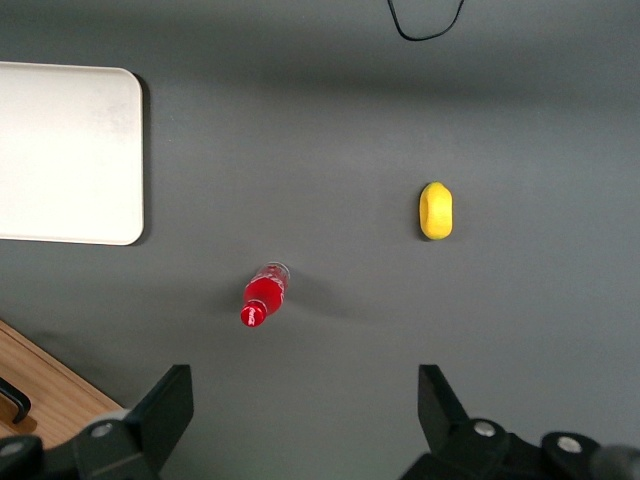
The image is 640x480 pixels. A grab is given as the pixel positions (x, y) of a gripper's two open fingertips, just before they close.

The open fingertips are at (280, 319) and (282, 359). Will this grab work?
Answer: No

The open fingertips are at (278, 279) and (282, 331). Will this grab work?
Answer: No

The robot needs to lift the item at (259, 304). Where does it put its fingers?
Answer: [[239, 297], [275, 317]]

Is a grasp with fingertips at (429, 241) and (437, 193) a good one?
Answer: No

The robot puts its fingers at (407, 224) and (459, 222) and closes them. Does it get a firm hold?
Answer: Yes

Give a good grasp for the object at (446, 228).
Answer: [[412, 205], [455, 215]]

